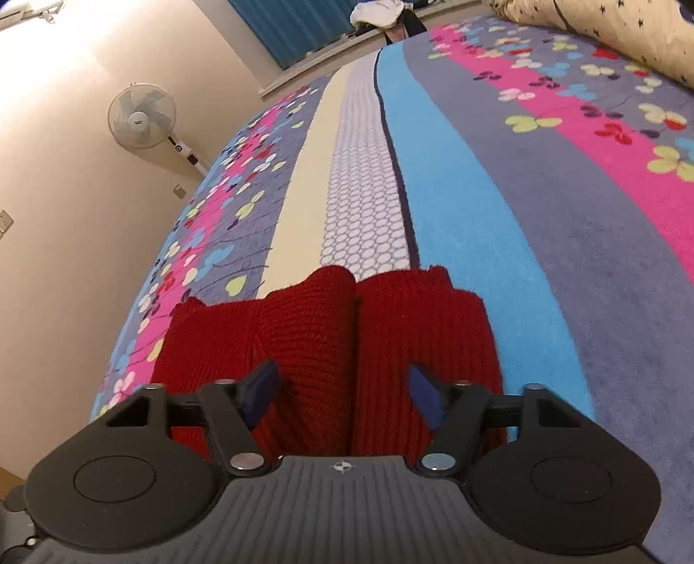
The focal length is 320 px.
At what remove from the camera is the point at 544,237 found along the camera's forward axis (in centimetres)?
22.9

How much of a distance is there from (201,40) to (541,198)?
2.080m

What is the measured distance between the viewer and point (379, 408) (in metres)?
0.142

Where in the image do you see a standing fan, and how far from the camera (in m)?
(142, 117), 1.404 m

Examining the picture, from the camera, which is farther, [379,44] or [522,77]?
[379,44]

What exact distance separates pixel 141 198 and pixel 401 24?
180.2 centimetres

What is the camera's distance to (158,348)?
1.481 ft

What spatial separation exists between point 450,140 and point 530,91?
0.195 m

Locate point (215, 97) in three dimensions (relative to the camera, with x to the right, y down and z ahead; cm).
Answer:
(-79.7, -119.9, 164.7)

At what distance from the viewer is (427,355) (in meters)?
0.147

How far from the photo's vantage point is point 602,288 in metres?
0.178

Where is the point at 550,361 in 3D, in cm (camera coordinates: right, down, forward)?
(13.1, 4.5, 17.4)

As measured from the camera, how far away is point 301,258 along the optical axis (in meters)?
0.389

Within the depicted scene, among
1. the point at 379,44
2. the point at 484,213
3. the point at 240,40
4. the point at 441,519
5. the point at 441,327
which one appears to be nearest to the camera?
the point at 441,519

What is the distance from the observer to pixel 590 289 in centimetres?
18.3

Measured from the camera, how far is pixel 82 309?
3.809ft

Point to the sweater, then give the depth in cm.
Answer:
(347, 338), 16.3 cm

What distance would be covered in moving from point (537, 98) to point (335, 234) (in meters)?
0.381

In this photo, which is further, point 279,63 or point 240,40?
point 279,63
